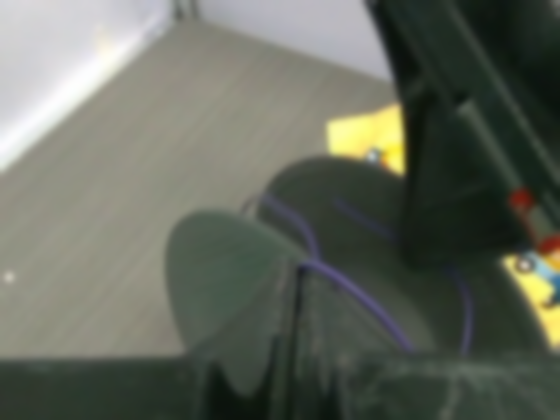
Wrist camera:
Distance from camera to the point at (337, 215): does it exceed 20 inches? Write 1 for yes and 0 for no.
0
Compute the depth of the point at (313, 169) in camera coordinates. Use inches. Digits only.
10.0
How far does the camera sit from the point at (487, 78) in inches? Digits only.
5.4
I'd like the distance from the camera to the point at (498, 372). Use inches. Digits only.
1.3
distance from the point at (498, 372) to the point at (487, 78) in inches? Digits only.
4.7
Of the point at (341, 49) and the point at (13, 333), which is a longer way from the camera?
point at (341, 49)
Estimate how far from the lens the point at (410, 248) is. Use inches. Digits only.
8.7
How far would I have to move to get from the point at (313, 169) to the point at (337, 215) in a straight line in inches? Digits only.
0.9
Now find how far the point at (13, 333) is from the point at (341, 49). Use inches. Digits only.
17.9
